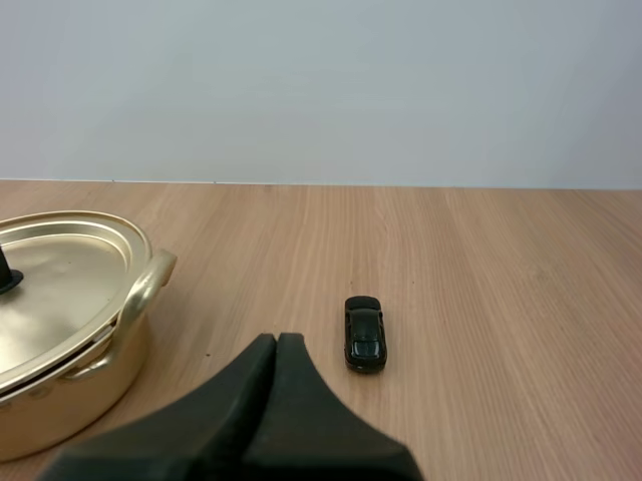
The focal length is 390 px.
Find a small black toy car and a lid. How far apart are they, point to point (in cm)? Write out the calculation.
Small black toy car: pixel (366, 351), depth ≈ 25.1 cm
Lid: pixel (74, 265), depth ≈ 25.1 cm
Offset across the image ≈ 19.8 cm
Depth offset = 25.1 − 25.1 = 0.0 cm
Total distance = √(offset across the image² + depth offset²) = √(19.8² + 0.0²) = 19.8 cm
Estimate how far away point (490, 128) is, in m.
0.431
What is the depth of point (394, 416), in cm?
23.4
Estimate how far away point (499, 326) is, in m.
0.291
